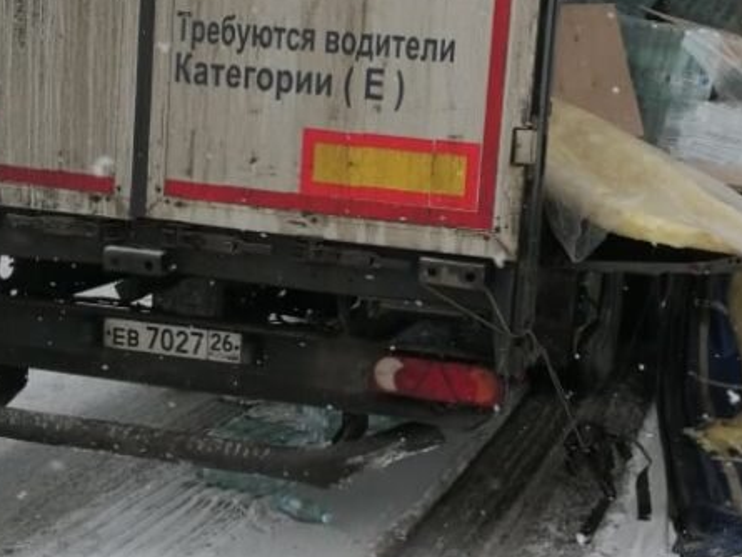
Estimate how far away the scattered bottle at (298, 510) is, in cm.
491.0
